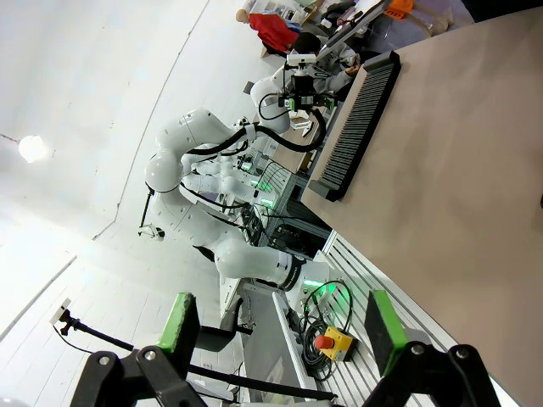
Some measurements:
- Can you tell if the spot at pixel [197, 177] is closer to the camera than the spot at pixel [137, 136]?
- Yes
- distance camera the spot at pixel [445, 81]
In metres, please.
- 0.55 meters
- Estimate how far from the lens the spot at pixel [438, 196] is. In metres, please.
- 0.49 meters
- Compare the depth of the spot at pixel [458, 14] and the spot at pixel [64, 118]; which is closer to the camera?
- The spot at pixel [458, 14]
